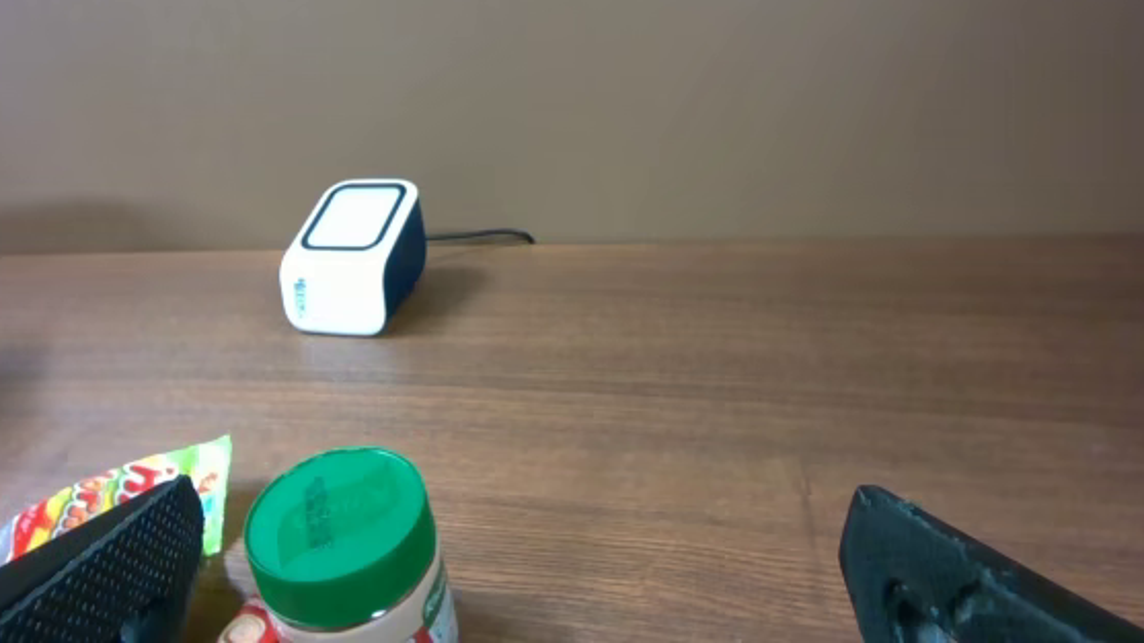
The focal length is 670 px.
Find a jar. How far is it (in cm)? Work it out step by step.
Position in the image: (344, 549)
Opposite edges: (256, 577), (436, 536)
Size in the image = sqrt((436 - 256)^2 + (577 - 536)^2) = 185 px
Actual size ≈ 6.0 cm
Depth = focal length * actual size / size in the image = 670 * 6.0 / 185 = 21.7 cm
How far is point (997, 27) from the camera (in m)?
0.503
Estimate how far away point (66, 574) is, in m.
0.068
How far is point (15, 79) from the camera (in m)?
0.669
